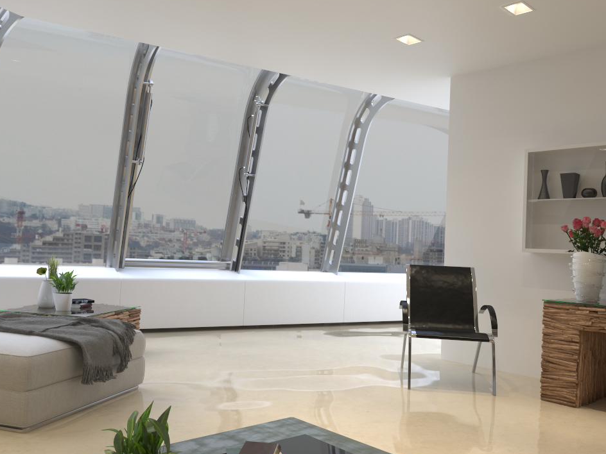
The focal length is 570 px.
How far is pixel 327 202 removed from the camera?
8.12 m

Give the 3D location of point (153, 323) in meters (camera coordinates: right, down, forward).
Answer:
(-1.74, 1.12, 6.59)

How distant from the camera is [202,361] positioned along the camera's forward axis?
201 inches

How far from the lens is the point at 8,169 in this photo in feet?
19.8

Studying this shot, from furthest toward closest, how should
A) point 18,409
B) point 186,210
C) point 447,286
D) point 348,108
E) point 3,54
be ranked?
point 348,108
point 186,210
point 3,54
point 447,286
point 18,409

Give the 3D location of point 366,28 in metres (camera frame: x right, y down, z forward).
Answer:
(0.52, -1.64, 4.71)

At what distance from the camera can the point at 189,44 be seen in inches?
208

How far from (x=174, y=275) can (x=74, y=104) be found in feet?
7.32

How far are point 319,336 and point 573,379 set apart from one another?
329cm

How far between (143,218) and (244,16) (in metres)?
3.15

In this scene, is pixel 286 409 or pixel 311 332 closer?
pixel 286 409

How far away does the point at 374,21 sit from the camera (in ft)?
15.0

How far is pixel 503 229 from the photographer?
17.7 ft

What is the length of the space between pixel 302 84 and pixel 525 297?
12.3ft

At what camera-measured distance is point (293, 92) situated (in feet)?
23.7

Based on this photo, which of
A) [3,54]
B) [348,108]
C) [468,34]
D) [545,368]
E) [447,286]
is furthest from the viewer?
[348,108]

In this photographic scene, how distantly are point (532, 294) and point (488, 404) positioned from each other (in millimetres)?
1471

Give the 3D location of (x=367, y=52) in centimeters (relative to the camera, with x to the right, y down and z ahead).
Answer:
(60, -162, 528)

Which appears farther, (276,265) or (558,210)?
(276,265)

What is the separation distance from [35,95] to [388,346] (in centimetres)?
468

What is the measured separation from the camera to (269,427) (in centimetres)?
330

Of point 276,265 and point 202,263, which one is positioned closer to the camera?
point 202,263

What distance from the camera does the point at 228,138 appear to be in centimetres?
713
